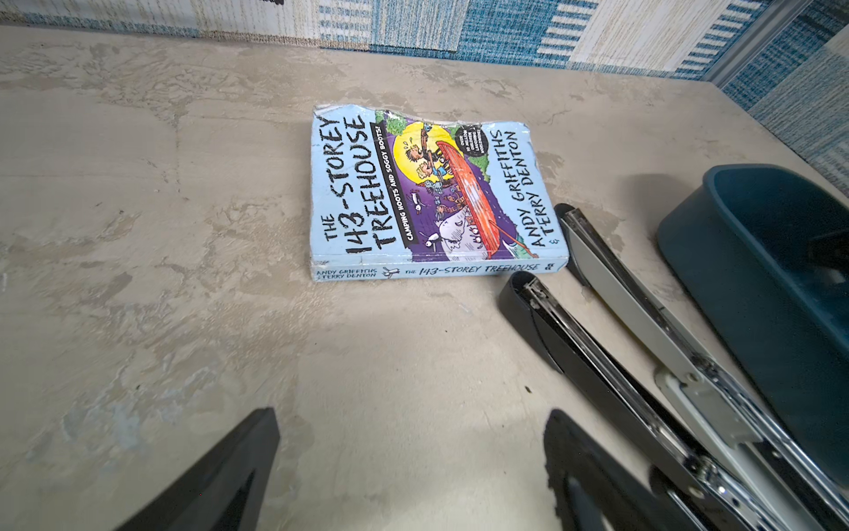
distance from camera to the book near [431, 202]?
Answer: About 9 inches from the camera.
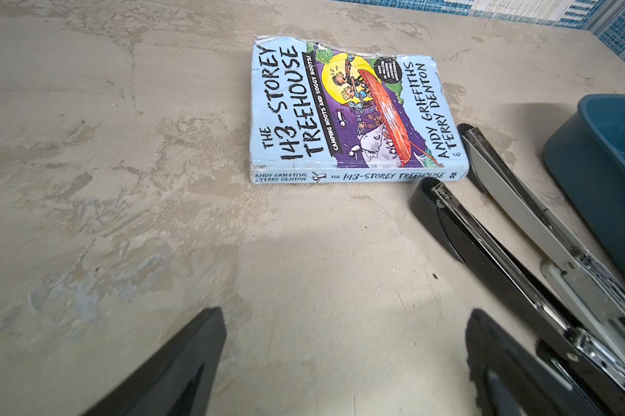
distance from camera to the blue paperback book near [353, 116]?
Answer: About 10 inches from the camera.
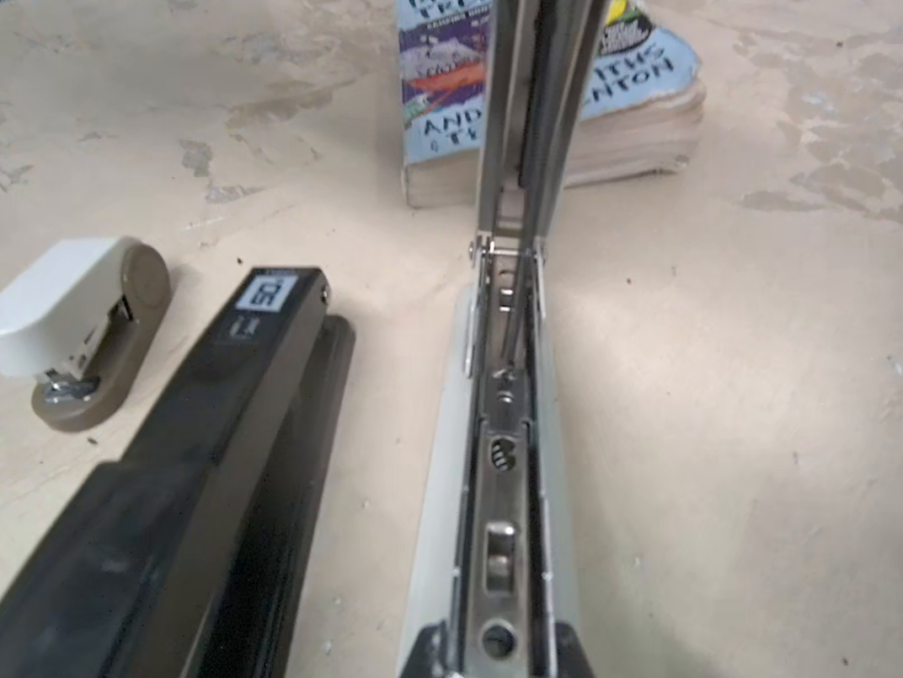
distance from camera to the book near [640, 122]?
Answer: About 9 inches from the camera.
